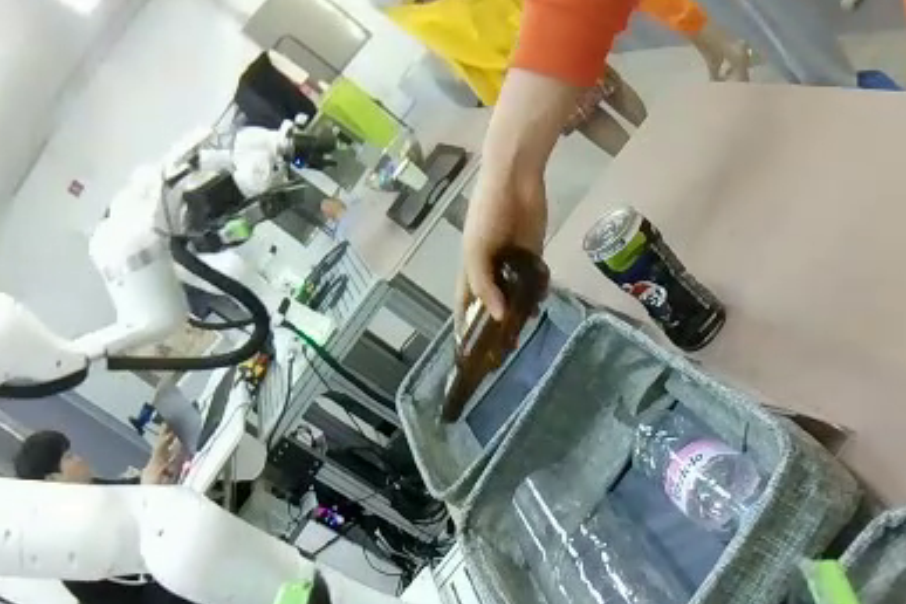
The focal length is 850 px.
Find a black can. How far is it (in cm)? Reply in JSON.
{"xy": [623, 244], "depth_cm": 67.2}
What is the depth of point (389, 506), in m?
2.66
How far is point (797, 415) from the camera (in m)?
0.57
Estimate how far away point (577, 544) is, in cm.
65.5
